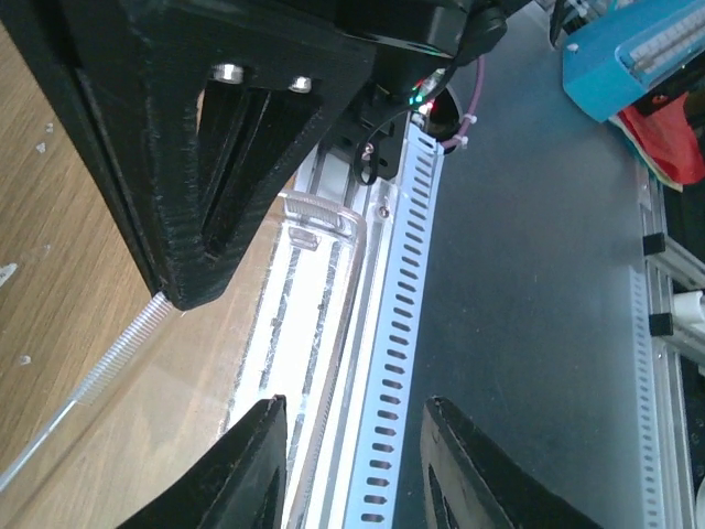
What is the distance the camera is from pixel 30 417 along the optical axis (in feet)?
0.66

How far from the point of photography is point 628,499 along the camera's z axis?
44.9cm

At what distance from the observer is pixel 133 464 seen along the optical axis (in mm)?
220

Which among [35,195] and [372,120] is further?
[372,120]

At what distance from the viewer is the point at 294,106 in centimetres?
10.6

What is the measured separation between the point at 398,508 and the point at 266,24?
12.16 inches

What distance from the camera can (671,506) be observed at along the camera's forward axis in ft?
1.62

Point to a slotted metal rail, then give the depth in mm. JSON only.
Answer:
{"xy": [397, 331], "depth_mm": 331}

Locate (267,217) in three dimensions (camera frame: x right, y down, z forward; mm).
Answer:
(-57, -35, 294)

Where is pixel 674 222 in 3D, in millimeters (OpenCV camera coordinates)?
(525, -76, 693)

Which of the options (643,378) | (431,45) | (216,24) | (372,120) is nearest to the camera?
(216,24)

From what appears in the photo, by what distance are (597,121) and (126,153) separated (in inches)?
27.03

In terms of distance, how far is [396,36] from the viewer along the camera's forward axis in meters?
0.09

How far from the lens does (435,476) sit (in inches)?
3.38

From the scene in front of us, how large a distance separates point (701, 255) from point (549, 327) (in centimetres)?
48.8

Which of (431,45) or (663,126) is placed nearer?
(431,45)

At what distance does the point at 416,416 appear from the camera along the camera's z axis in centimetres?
32.3

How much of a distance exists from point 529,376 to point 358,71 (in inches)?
14.81
